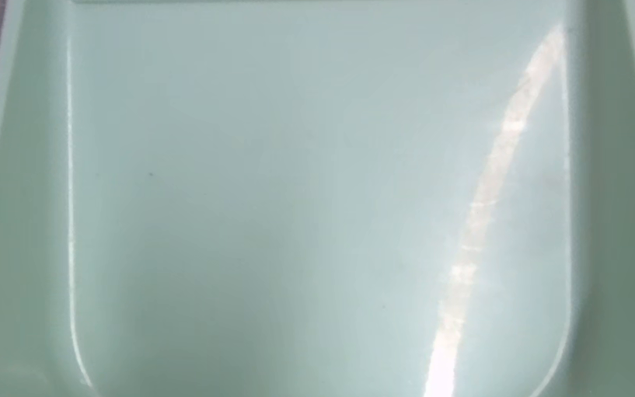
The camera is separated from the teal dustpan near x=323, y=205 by 0.128 metres.
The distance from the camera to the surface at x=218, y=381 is 0.118 metres.
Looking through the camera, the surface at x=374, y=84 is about 0.136 metres away.
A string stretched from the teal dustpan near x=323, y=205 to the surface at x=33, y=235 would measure 0.067 metres.
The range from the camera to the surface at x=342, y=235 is 0.126 metres.
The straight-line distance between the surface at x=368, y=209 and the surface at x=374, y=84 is 0.030 metres.
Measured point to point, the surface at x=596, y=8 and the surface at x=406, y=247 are 0.071 metres apart.
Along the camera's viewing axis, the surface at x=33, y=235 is 0.118 metres out.
